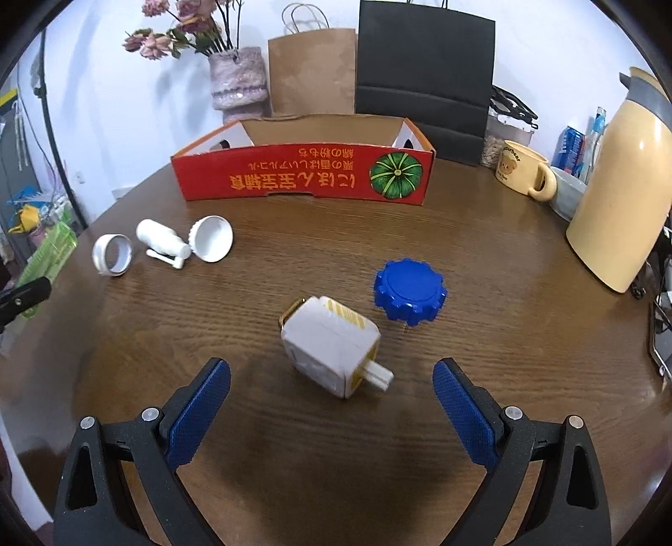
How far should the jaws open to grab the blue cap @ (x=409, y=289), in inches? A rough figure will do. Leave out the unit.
2
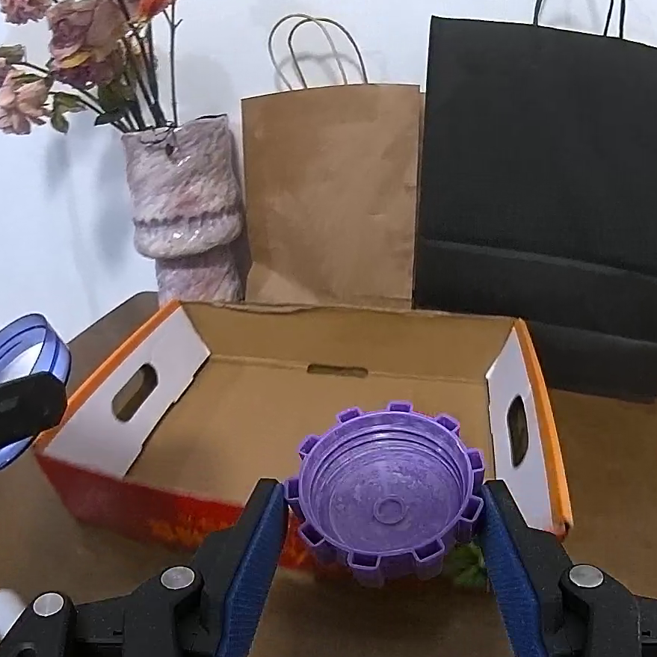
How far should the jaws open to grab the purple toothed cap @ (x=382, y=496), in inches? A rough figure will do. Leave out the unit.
2
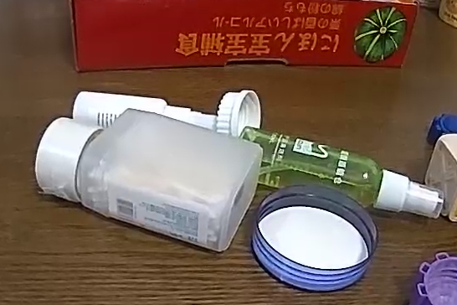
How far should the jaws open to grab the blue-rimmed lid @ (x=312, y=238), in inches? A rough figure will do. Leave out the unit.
3
